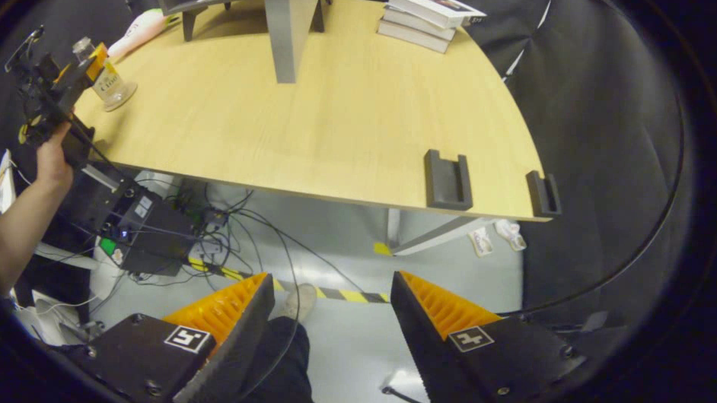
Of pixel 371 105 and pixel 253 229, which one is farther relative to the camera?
pixel 253 229

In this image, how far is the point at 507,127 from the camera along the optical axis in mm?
315

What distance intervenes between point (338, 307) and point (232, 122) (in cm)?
80.7

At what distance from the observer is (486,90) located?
348 millimetres

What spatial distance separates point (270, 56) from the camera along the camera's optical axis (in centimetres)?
30.4

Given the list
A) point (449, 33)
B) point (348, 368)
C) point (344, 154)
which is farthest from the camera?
point (348, 368)

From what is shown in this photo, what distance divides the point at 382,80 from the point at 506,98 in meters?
0.24

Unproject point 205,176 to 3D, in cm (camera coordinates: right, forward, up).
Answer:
(-15.8, 21.6, 2.7)

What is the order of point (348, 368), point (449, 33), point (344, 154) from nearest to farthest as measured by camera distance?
point (344, 154) → point (449, 33) → point (348, 368)

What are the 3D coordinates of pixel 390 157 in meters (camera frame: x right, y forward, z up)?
(0.035, 0.258, 0.053)

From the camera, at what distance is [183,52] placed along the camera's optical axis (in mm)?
294

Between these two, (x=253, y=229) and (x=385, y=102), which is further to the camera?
(x=253, y=229)

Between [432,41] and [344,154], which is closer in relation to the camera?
[344,154]

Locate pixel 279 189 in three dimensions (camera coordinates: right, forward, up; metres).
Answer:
(-0.076, 0.228, 0.012)

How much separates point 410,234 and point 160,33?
1179 mm

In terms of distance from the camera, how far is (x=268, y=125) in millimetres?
250

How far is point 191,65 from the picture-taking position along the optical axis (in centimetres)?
28.0

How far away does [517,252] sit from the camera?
40.69 inches

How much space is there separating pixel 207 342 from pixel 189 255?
93.9 centimetres

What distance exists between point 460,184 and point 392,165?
7.6cm

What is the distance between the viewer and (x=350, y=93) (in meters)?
0.29

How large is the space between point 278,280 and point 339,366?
461 mm

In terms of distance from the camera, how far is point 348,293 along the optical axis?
853 millimetres
